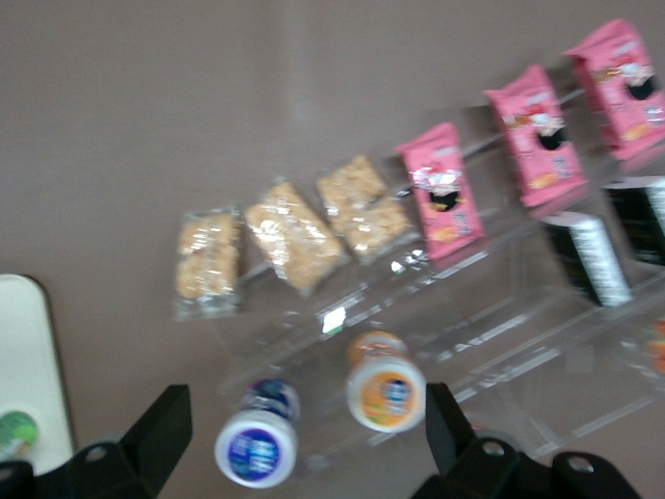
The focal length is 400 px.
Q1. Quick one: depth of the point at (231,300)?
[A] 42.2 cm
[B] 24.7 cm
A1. A

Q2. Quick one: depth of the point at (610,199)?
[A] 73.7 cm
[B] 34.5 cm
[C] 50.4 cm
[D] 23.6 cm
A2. B

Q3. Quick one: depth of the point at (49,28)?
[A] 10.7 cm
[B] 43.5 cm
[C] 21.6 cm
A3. B

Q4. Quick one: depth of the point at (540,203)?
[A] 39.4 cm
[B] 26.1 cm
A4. A

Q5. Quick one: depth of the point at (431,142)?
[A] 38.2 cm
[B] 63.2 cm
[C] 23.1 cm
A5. A

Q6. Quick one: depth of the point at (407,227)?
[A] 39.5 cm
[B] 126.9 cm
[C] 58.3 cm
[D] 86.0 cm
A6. A

